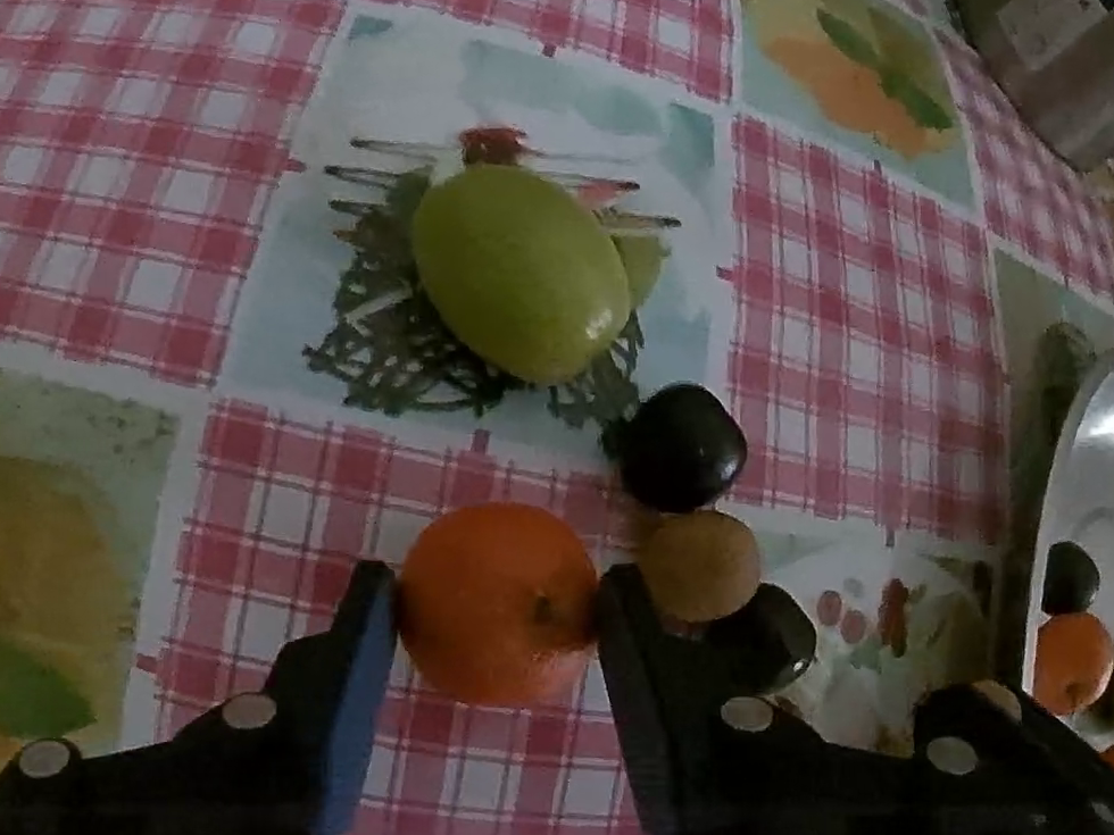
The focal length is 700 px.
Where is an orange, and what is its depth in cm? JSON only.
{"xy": [497, 601], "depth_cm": 11.5}
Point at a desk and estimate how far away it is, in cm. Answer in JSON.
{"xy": [113, 142], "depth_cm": 15.5}
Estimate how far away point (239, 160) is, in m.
0.161
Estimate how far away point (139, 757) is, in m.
0.070
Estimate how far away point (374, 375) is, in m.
0.156
